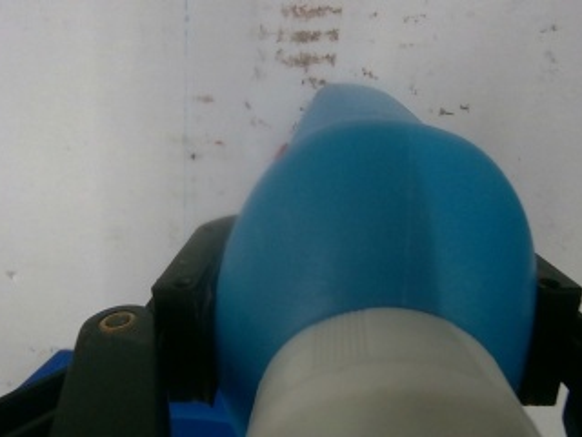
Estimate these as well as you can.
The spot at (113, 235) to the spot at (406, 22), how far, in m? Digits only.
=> 0.199
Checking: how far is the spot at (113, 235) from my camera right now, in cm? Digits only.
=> 24.0
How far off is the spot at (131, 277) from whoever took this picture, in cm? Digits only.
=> 25.0
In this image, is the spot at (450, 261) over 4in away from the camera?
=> No
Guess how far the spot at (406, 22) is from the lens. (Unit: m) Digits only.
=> 0.186
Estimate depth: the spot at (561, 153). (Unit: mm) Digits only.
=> 205
